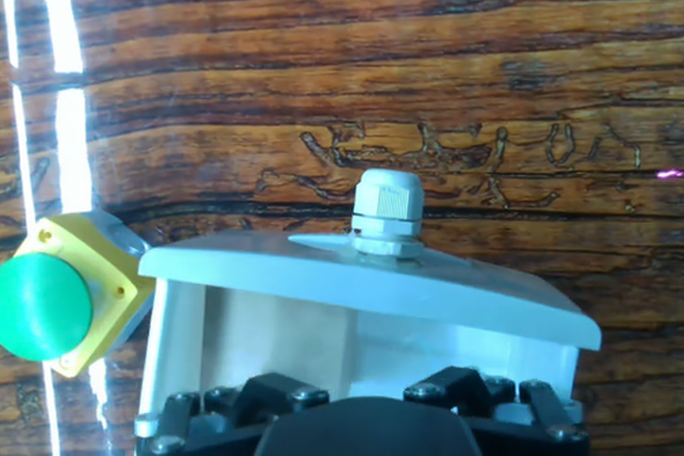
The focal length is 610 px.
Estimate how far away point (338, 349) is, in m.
0.22
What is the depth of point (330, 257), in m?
0.20
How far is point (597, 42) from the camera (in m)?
0.39
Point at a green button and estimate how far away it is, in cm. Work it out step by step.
Pixel: (38, 297)
Endpoints: (38, 254), (38, 360)
Apparent span = 360 - 254 = 106 px
Actual span ≈ 5.8 cm
Depth = focal length · actual span / apparent span = 610 · 5.8 / 106 = 33.4 cm
